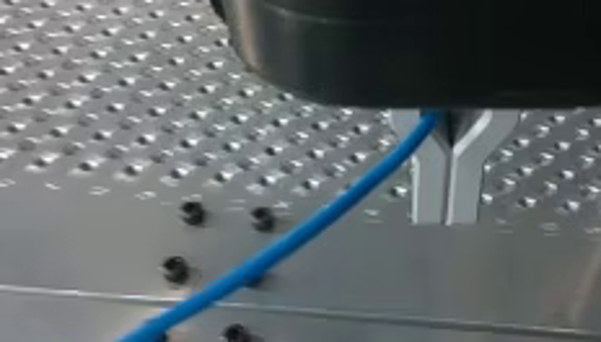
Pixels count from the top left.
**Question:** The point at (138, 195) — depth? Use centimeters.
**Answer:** 35.6 cm

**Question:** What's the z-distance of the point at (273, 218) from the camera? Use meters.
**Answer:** 0.342 m

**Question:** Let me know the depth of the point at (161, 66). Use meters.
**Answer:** 0.420 m

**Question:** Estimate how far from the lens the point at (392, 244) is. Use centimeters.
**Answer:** 33.5 cm

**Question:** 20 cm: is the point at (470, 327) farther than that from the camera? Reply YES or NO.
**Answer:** YES

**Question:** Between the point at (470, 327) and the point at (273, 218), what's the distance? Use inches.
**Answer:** 3.8 in

